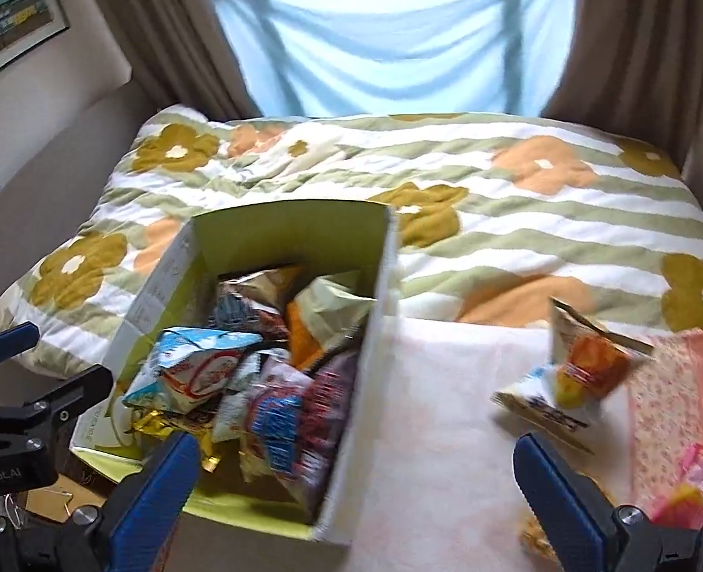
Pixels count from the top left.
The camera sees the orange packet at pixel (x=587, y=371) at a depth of 25.2cm.
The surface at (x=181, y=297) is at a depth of 40.3cm.
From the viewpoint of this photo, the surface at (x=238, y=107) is 139.0cm away.
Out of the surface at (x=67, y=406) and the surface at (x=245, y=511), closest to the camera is the surface at (x=67, y=406).
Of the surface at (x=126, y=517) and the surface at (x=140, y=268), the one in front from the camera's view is the surface at (x=126, y=517).
